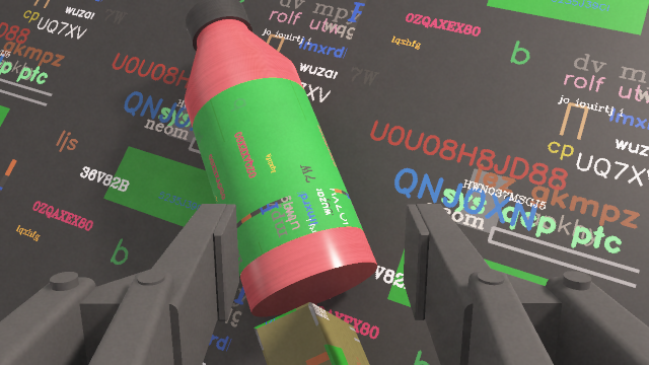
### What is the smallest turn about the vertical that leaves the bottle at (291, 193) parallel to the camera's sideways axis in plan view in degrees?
Roughly 69 deg.

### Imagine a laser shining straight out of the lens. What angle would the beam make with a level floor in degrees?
Roughly 68 deg.

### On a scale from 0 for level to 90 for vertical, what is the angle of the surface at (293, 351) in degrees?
Roughly 0 deg.

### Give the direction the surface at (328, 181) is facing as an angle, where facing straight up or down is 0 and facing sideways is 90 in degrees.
Roughly 55 deg.

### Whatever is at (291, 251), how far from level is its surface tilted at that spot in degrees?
Roughly 2 deg.

